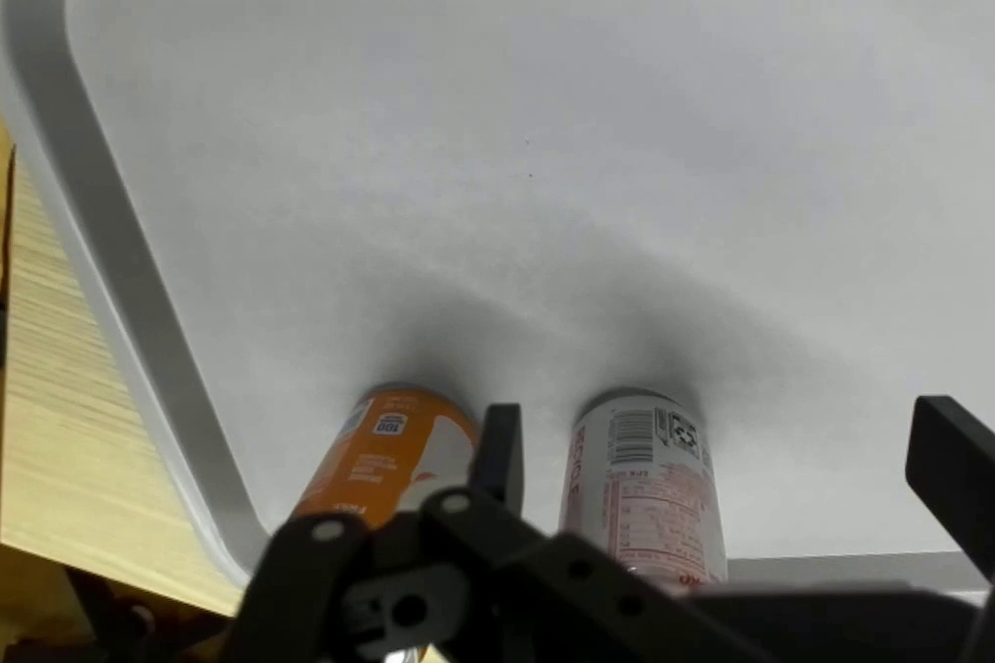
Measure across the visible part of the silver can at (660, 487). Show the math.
True size ≈ 5.3 cm
Endpoints: (561, 502), (714, 479)
Apparent size = √((714 − 561)² + (502 − 479)²) = 155 px
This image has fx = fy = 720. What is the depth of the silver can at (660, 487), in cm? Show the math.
Distance from the camera = focal length × true size ÷ apparent size = 720 × 5.3 ÷ 155 = 24.6 cm
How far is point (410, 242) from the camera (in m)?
0.26
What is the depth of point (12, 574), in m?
1.37
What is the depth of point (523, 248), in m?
0.26
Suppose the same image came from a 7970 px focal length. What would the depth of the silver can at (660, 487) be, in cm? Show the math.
Distance from the camera = focal length × true size ÷ apparent size = 7970 × 5.3 ÷ 155 = 272.5 cm
